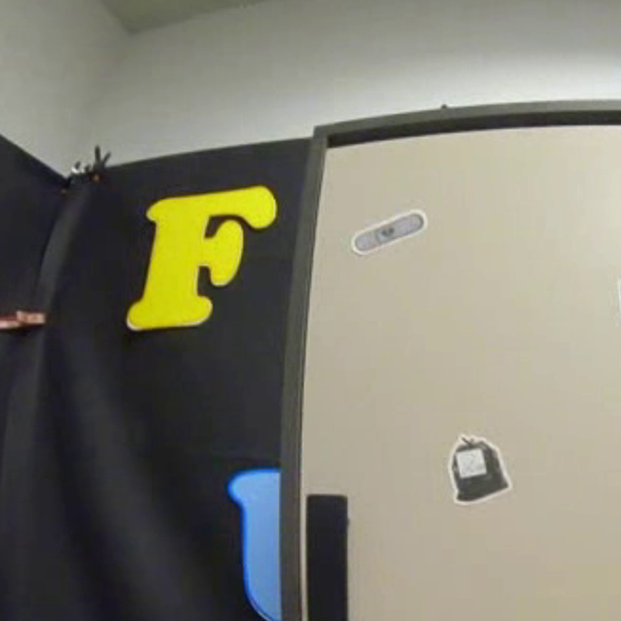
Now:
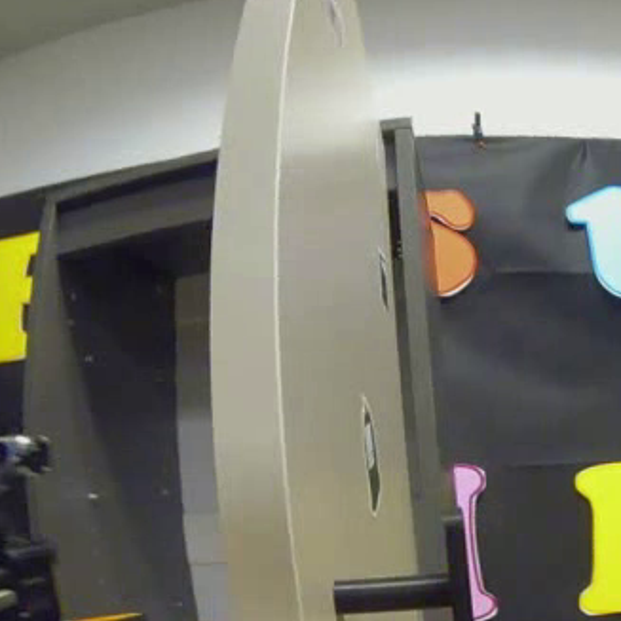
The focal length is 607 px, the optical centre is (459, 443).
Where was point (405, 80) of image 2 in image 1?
[605, 84]
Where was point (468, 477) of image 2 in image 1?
out of view
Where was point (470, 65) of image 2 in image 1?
out of view
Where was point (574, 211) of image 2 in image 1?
out of view
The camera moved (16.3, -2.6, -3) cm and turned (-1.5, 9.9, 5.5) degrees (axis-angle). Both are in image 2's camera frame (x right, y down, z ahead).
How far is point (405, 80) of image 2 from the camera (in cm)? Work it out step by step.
Match in image 1: (605, 84)
Lens distortion: too large to triangulate
Estimated depth ≈ 114.8 cm
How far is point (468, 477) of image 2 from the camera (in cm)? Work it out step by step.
Match in image 1: out of view, so can't triangulate
Estimated depth ≈ 90.8 cm
